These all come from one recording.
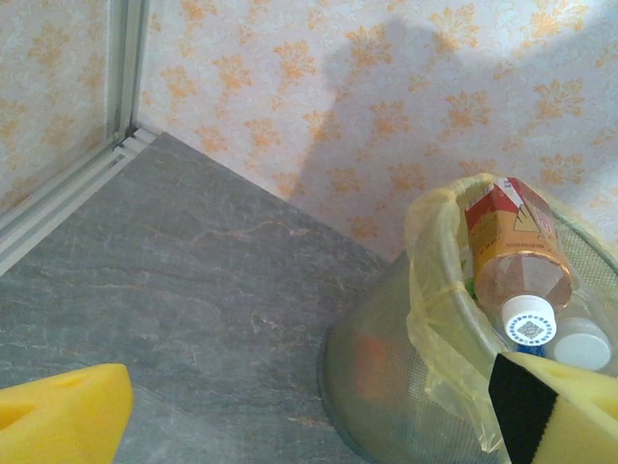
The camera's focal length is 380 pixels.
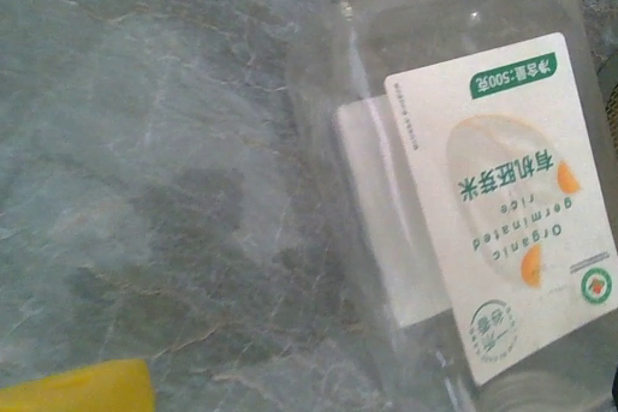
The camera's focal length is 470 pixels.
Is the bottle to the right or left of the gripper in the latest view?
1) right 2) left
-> 1)
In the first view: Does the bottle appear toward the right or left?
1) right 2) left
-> 1)
